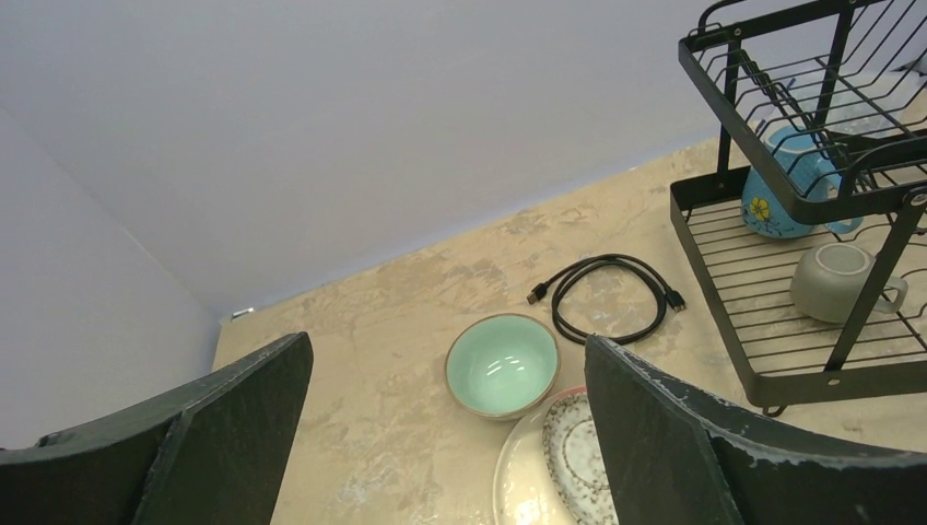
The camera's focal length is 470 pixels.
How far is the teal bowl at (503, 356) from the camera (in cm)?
49.2
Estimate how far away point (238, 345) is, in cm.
70.8
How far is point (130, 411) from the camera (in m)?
0.086
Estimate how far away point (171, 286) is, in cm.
69.1
